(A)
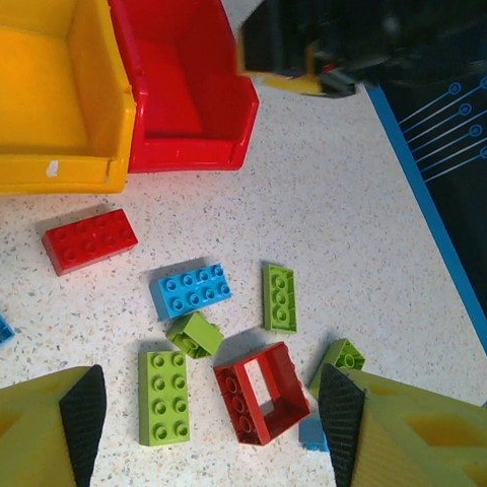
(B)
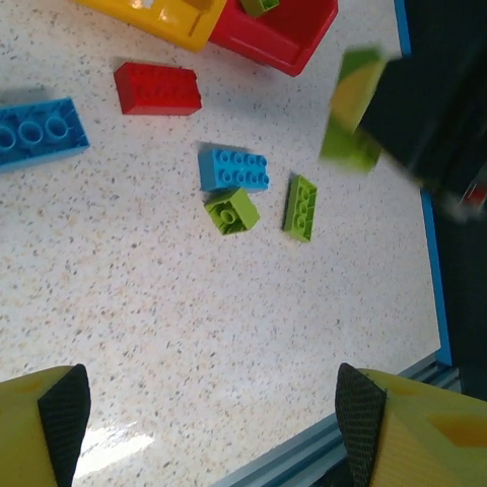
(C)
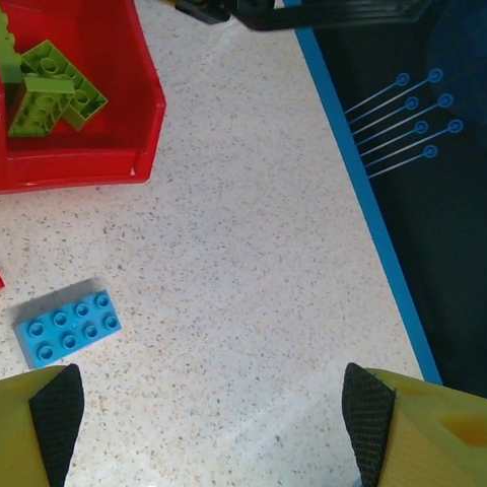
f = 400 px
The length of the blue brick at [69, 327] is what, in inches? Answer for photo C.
Probably 2.6 in.
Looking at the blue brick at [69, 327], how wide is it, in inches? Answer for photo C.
It's about 1.2 in across.
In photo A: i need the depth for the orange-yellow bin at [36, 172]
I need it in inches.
About 10.7 in.
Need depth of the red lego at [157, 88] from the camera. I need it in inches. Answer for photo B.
Close to 11.4 in.
